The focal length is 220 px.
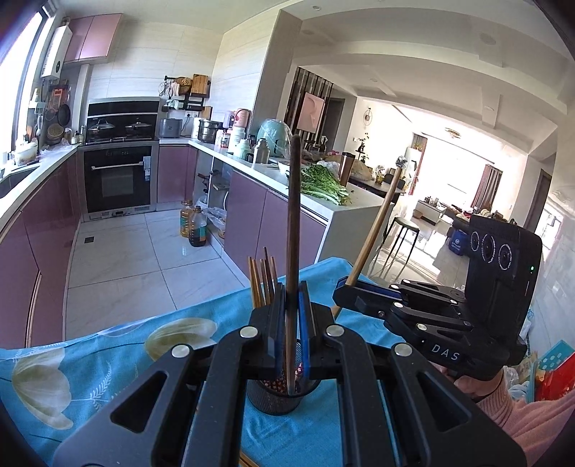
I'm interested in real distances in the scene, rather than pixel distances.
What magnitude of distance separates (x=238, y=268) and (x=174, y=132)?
1.589 m

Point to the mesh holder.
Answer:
[276, 399]

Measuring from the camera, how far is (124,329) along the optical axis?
25.9 centimetres

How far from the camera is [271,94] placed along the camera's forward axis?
63.30 inches

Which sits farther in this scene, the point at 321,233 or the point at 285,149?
the point at 285,149

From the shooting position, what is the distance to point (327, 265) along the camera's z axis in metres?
0.592

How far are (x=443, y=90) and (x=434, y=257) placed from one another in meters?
2.546

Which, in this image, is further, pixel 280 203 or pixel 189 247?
pixel 189 247

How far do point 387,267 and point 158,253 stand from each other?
2.329 m

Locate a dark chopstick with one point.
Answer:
[293, 230]

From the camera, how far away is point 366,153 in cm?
451.6

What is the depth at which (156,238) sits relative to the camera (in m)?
1.690

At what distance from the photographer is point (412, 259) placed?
274.4 cm

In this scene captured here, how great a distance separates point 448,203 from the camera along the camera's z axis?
15.010ft

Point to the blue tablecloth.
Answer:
(90,363)

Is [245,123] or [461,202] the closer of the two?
[245,123]

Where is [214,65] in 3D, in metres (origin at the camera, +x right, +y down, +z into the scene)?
(-0.946, -2.080, 2.064)

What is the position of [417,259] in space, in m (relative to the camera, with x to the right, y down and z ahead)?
(1.813, 0.390, 2.745)

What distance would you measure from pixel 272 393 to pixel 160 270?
1.507 metres

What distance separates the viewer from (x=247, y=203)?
4.144ft
